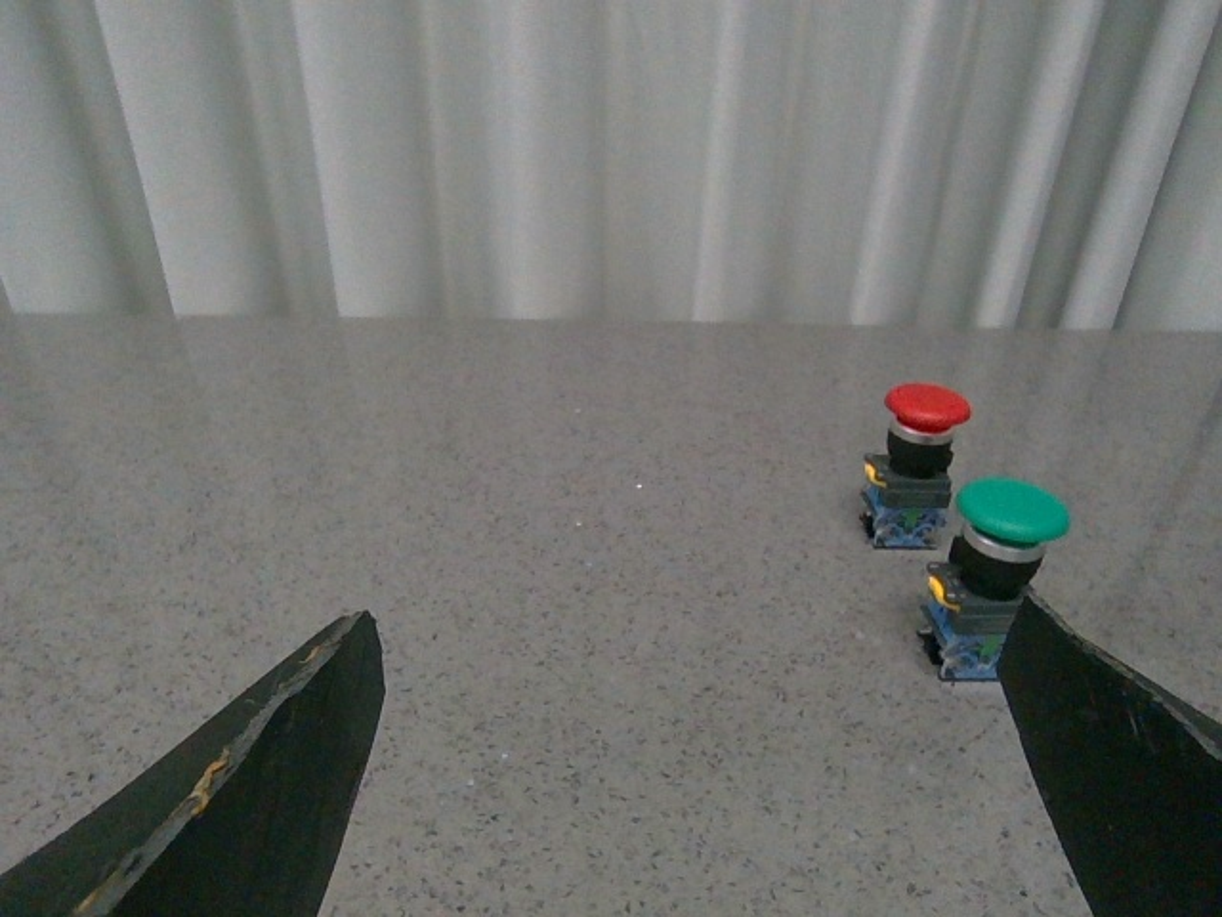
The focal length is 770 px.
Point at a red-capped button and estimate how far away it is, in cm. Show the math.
Position in the image: (923, 405)
Edges: (888, 395), (964, 420)
Span in the image = √((964 − 888)² + (420 − 395)²) = 80 px
Actual span ≈ 3.5 cm
Depth = focal length × actual span ÷ span in the image = 770 × 3.5 ÷ 80 = 33.7 cm
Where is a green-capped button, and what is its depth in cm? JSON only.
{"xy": [1007, 511], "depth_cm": 27.5}
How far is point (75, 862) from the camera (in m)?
0.060
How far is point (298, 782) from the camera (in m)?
0.078
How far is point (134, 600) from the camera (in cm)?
34.1
